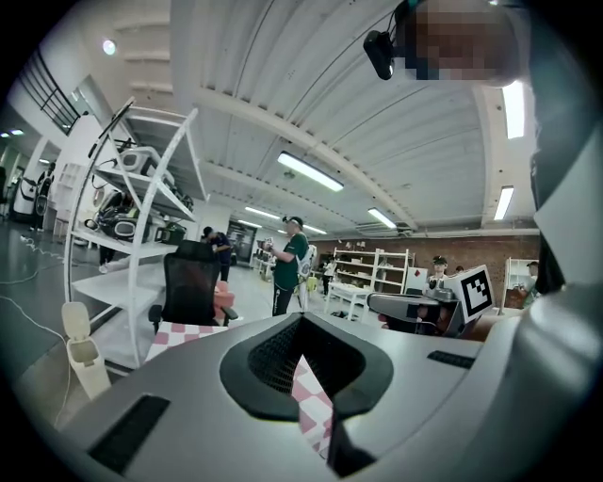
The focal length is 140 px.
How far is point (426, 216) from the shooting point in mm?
2988

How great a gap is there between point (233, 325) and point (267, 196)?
11.594ft

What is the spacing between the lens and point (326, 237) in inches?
229.20

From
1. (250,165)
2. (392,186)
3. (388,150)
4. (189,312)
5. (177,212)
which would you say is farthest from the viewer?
(250,165)

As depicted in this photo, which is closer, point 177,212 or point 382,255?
point 177,212

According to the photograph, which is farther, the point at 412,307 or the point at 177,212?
the point at 177,212

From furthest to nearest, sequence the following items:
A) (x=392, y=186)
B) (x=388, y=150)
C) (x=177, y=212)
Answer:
(x=392, y=186) → (x=388, y=150) → (x=177, y=212)

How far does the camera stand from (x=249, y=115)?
4.386 ft

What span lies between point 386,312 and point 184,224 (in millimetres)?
5890

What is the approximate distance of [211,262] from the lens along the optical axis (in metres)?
1.245

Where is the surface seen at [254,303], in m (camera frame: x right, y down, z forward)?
(-1.047, 1.413, 3.036)

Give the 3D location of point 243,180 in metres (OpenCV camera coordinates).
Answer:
(-1.407, -1.535, 3.221)

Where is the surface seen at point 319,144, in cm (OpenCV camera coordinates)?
(27.8, -141.0, 180.6)

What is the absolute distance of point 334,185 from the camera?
7.476 feet

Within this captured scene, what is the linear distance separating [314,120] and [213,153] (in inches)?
89.03

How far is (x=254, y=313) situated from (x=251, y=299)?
2.253 ft

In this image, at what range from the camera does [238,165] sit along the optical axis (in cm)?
281.6

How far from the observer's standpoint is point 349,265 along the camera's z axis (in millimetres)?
5230

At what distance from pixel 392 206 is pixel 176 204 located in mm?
3634

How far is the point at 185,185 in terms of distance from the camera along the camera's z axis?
164.4 centimetres

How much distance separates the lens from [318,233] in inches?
236.27

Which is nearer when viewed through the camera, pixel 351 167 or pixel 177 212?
pixel 177 212

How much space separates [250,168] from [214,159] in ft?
2.834
